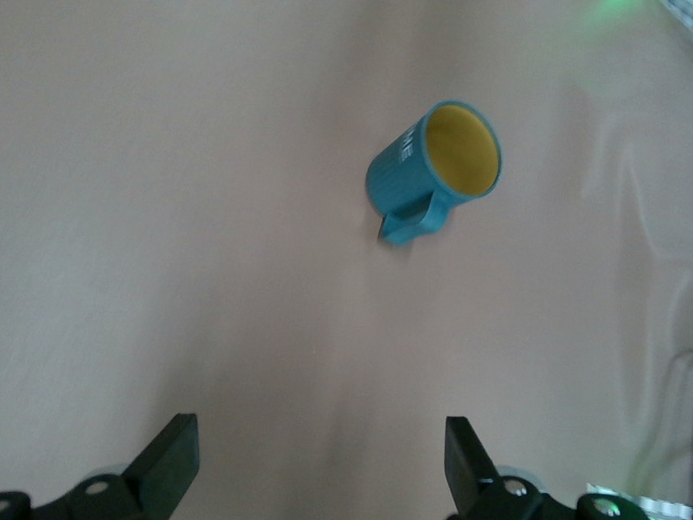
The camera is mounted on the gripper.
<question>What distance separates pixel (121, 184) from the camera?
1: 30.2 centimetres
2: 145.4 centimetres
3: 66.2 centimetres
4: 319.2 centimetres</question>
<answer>1</answer>
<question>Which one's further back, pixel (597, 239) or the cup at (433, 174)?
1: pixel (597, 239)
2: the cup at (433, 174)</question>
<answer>1</answer>
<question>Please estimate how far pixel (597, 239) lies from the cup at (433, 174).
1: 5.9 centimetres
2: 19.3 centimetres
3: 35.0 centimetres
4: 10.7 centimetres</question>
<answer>3</answer>
